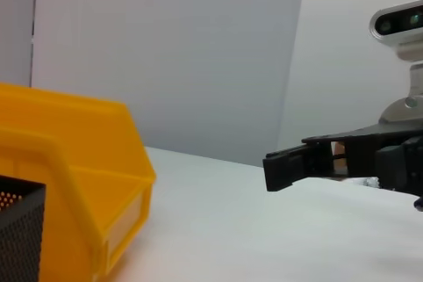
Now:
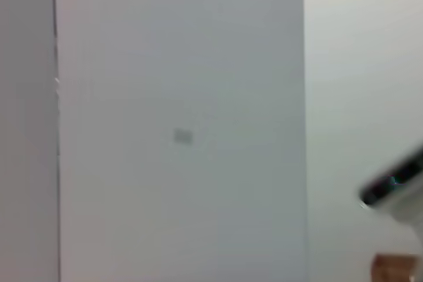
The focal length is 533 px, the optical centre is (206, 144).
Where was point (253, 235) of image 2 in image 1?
[232, 81]
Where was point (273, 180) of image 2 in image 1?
[261, 27]
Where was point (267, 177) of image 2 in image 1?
[255, 24]
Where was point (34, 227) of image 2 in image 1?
[6, 38]
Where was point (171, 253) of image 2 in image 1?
[147, 88]
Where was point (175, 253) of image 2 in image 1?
[151, 89]
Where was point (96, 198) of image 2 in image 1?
[74, 20]
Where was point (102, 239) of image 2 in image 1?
[77, 64]
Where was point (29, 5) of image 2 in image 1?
out of view
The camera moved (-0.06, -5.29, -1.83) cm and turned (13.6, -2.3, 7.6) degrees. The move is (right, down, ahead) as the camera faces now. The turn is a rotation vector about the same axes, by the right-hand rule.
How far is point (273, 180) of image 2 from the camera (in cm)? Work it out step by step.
Same point in image 1: (261, 27)
Lens distortion: small
Without the rotation = (261, 27) rotated by (-13.6, 2.3, -7.6) degrees = (274, 147)
Disparity in y = 147 - 180 = -33 px
Pixels from centre = 147 - 144 = 3 px
Depth = (focal length × move down - pixels from centre × move ahead) / disparity = (533 × (-5.29) - 3 × (-1.83)) / (-33) = (-2819.57 - (-5.49)) / (-33) = -2814.08 / (-33) = 85.3 cm
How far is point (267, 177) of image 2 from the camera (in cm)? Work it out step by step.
Same point in image 1: (255, 24)
Lens distortion: small
Without the rotation = (255, 24) rotated by (-13.6, 2.3, -7.6) degrees = (267, 145)
Disparity in y = 145 - 177 = -32 px
Pixels from centre = 145 - 144 = 1 px
Depth = (focal length × move down - pixels from centre × move ahead) / disparity = (533 × (-5.29) - 1 × (-1.83)) / (-32) = (-2819.57 - (-1.83)) / (-32) = -2817.74 / (-32) = 88.1 cm
